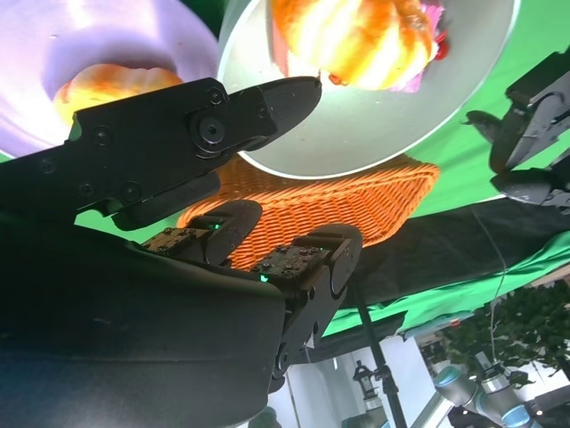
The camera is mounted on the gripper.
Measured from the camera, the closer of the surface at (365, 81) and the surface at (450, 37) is the surface at (365, 81).
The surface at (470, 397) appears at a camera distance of 130.6 cm.
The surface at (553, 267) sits 104.8 cm from the camera.
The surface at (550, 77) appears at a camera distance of 22.5 cm.
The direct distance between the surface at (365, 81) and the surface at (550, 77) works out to 12.7 cm.
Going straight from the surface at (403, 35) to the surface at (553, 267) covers 116.1 cm.
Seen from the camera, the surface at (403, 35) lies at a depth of 19.6 cm.
